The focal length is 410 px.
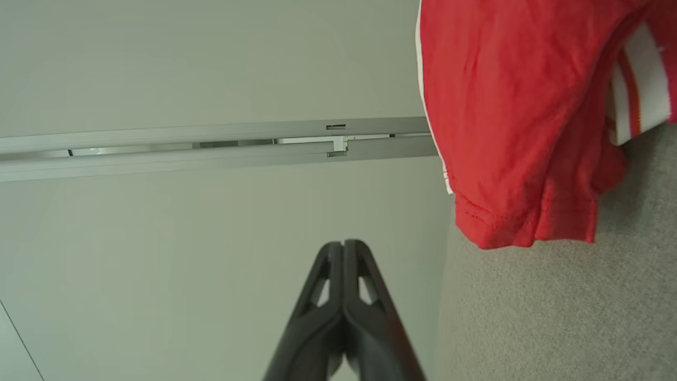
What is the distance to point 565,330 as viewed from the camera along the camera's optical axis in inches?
7.94

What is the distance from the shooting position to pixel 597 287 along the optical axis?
18.0 centimetres

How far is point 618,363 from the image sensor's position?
0.167 metres

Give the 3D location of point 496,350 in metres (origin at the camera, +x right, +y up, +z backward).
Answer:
(0.108, -0.110, -0.276)

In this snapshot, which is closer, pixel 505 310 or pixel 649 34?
pixel 649 34

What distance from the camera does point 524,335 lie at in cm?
24.0

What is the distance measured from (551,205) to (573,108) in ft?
0.108

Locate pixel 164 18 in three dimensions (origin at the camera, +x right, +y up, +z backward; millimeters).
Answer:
(-248, 245, -592)

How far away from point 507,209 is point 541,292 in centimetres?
10.5

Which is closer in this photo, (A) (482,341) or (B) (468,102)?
(B) (468,102)

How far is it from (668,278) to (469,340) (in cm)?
20.4

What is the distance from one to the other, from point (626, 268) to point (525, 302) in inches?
3.27

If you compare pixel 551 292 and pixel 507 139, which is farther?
pixel 551 292

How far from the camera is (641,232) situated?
0.515ft

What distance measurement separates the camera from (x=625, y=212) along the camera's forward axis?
0.541ft

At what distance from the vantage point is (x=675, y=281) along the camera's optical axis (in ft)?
0.467

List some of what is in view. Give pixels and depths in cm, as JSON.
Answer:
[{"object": "garment", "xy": [522, 73], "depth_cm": 13.4}]

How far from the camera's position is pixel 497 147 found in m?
0.144
